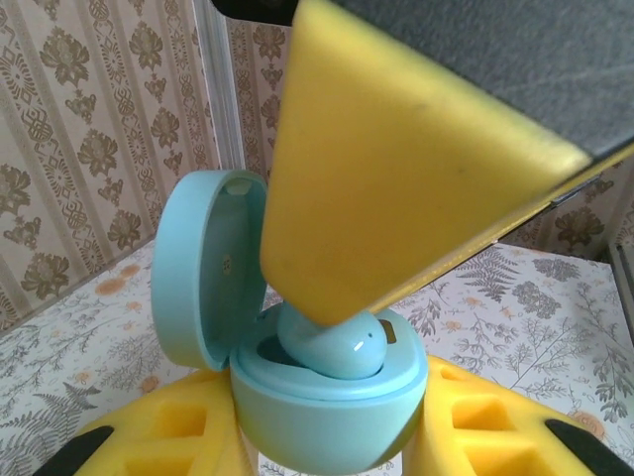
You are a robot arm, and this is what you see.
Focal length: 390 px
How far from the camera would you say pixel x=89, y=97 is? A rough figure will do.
56 centimetres

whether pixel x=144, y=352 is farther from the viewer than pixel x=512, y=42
Yes

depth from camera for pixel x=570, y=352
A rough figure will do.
43 centimetres

